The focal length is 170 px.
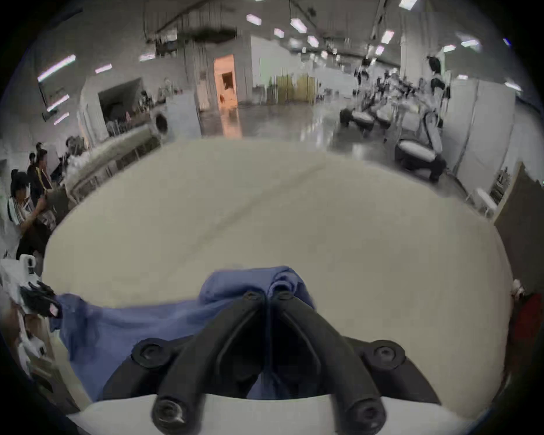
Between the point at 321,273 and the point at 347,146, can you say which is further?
the point at 347,146

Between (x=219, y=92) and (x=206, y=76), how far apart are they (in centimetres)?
101.3

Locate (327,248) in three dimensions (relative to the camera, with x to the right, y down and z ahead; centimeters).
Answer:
(10.5, 5.8, 29.7)

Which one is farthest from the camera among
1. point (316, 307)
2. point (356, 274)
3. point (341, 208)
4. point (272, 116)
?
point (272, 116)

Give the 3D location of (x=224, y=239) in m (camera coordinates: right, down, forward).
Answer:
(-0.096, 0.044, 0.319)

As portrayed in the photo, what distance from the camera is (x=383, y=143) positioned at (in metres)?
2.277

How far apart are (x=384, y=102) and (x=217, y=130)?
4047mm

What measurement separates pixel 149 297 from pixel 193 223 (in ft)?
0.628

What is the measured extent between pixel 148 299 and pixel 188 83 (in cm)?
821.7

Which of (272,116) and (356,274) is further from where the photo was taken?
(272,116)

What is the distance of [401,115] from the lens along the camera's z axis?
225.6cm

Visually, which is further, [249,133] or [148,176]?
[249,133]

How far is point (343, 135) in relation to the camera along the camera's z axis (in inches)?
100.17

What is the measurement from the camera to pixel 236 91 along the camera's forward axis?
5.418 m

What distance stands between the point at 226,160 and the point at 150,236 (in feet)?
1.305

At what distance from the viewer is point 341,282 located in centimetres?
24.6

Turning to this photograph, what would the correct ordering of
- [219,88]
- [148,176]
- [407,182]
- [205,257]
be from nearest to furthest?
1. [205,257]
2. [407,182]
3. [148,176]
4. [219,88]

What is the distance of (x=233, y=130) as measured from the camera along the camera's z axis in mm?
3005

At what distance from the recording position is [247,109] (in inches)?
195.90

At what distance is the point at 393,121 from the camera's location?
2819 millimetres

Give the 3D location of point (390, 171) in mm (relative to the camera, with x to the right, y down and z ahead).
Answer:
(476, -185, 539)

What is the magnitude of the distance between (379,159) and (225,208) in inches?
85.45

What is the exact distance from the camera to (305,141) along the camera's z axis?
2.264m
